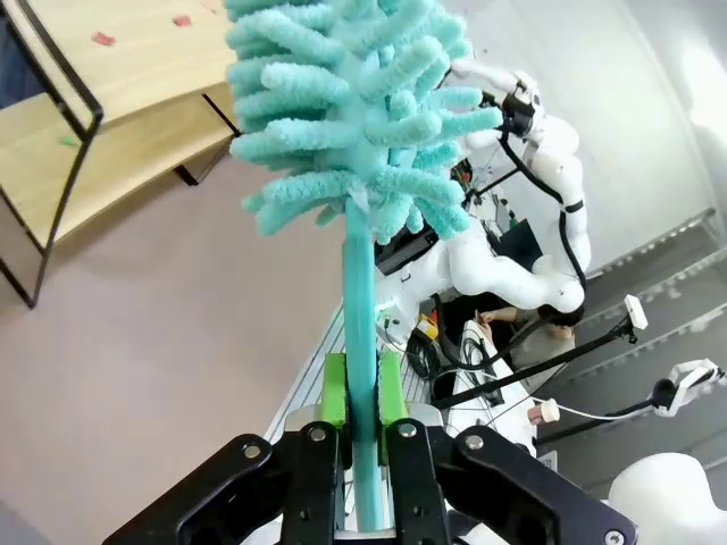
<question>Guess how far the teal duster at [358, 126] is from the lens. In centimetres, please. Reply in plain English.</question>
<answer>The depth is 11.0 centimeters.</answer>
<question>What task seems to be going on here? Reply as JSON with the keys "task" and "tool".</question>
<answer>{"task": "dusting or cleaning up", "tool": "duster"}</answer>
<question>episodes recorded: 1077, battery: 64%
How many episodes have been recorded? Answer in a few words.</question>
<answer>1077 episodes</answer>
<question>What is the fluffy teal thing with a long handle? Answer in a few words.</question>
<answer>a duster</answer>
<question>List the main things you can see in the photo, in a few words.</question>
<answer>duster, gripper, wooden shelf unit, robot arms, floor</answer>
